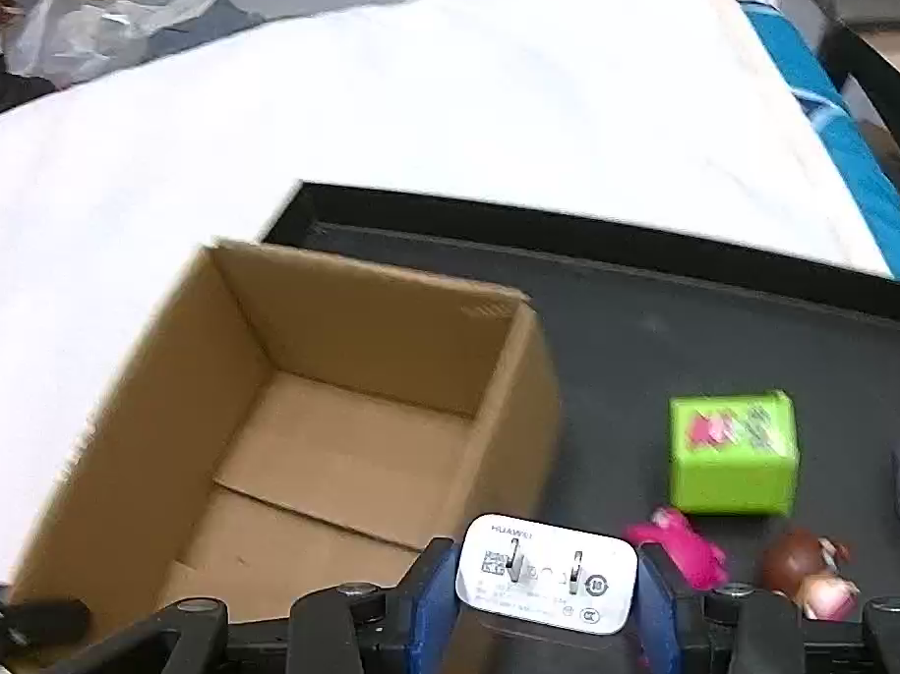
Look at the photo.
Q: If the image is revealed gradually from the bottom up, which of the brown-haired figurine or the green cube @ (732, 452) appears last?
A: the green cube
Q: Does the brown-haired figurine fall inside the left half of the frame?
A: no
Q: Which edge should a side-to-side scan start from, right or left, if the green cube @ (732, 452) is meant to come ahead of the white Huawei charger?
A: right
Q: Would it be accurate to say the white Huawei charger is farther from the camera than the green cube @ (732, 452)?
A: no
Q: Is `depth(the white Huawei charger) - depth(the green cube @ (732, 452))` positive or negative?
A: negative
